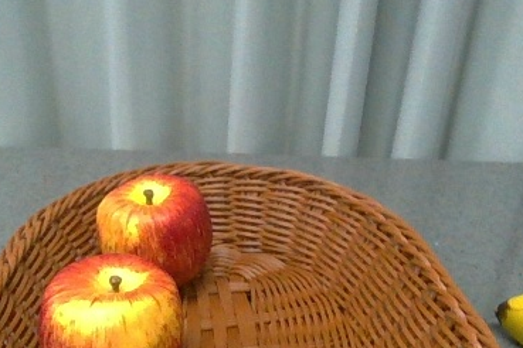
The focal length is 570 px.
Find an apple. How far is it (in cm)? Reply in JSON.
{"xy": [153, 217], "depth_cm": 32.7}
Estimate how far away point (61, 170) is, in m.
0.60
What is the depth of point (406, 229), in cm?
33.4
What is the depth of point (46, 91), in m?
0.65
